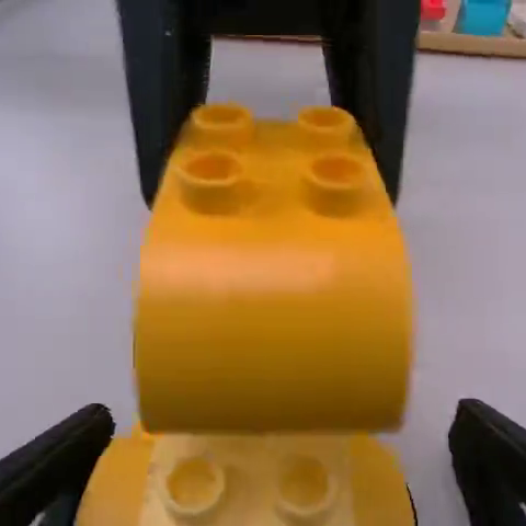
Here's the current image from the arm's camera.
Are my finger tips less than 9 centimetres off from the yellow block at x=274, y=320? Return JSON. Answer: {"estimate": true}
